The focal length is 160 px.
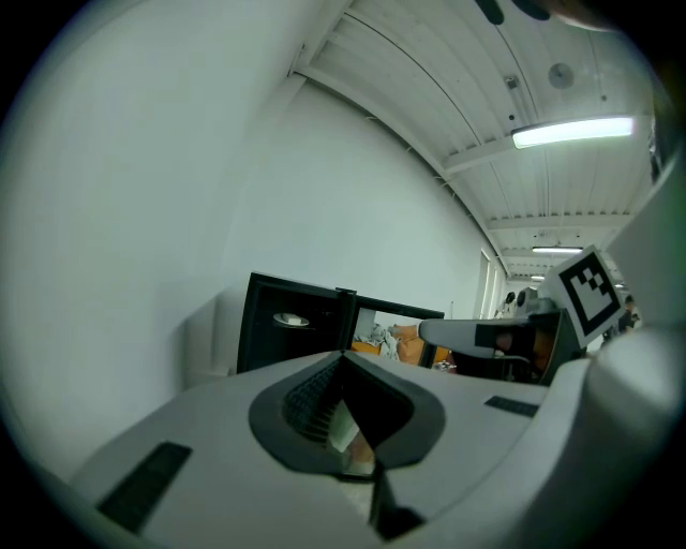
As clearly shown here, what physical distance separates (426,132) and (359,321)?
210.6 cm

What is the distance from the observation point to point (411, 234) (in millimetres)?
1535

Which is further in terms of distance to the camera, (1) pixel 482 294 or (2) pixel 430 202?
(1) pixel 482 294

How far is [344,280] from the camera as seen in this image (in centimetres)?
118.0

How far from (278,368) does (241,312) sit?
3.183ft

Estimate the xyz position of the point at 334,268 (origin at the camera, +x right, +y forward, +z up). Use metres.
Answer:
(-0.059, 1.136, 0.039)

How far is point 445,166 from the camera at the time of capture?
1614 millimetres

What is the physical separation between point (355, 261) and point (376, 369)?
1.148 meters

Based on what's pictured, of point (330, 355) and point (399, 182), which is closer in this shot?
point (330, 355)

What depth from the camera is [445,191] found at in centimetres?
192.9

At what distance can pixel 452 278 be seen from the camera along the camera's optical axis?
6.670ft

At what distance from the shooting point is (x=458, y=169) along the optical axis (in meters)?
1.544

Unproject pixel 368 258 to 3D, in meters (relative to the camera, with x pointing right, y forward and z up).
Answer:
(0.198, 1.276, 0.121)

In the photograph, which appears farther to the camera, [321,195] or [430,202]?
[430,202]

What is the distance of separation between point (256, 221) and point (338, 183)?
0.650 metres

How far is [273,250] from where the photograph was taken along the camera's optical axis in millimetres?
923

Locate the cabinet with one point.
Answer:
(296,332)

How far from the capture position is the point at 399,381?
0.220 feet
